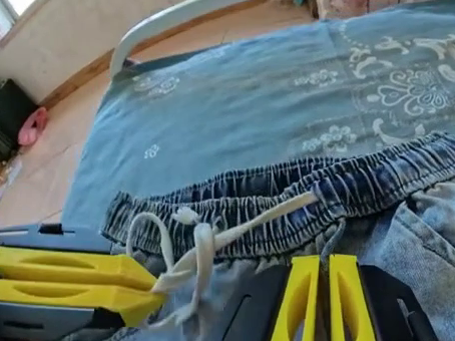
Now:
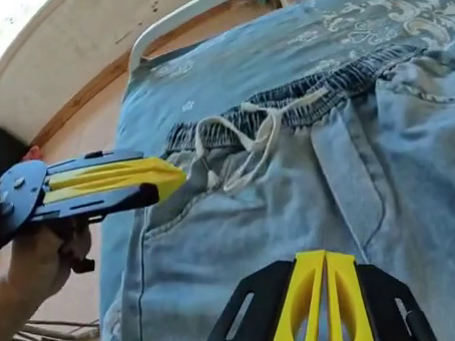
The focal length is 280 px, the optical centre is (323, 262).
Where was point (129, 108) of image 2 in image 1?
[97, 128]
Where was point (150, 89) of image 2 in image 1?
[124, 107]
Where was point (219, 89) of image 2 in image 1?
[193, 137]
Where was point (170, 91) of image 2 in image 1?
[142, 119]
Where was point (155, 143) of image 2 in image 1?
[102, 199]
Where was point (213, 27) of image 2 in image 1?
[245, 18]
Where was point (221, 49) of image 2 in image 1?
[215, 70]
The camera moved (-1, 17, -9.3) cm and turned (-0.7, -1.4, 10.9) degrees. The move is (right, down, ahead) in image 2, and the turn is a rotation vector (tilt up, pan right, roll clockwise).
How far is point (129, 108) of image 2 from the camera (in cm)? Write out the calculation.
Same point in image 1: (97, 128)
Lens distortion: too large to triangulate
Estimated depth: about 48.4 cm
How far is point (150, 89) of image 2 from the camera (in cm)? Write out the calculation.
Same point in image 1: (124, 107)
Lens distortion: too large to triangulate
Estimated depth: about 48.2 cm
